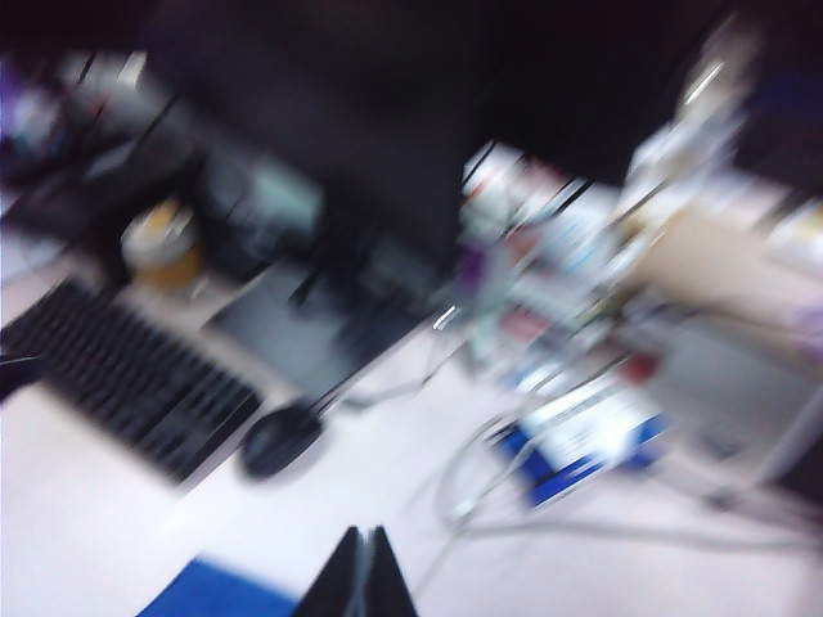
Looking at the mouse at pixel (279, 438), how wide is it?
About 0.061 m.

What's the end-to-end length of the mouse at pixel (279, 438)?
About 0.105 m.

